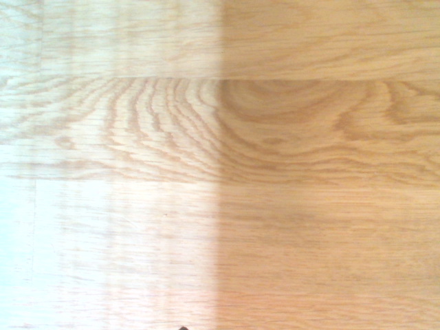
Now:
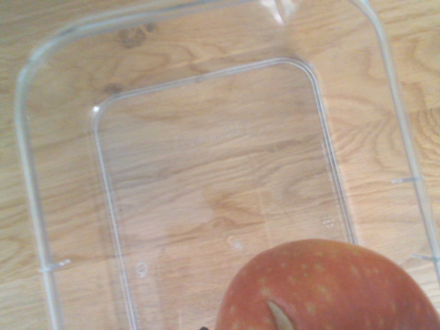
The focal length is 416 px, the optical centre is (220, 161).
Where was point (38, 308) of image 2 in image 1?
out of view
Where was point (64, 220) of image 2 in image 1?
out of view
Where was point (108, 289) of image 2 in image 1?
out of view
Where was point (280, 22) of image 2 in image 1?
out of view
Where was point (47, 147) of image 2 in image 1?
out of view
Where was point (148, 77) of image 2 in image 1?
out of view
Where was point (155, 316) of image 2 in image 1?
out of view
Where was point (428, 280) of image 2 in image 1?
out of view
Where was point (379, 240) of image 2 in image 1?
out of view
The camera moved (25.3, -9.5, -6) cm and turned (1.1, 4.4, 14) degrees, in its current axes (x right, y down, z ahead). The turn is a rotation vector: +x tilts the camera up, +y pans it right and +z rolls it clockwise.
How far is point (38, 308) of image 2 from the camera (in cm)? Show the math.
Match in image 1: out of view, so can't triangulate
Depth by eye: about 29.3 cm
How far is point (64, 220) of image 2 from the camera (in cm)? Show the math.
Match in image 1: out of view, so can't triangulate
Depth by eye: about 29.6 cm
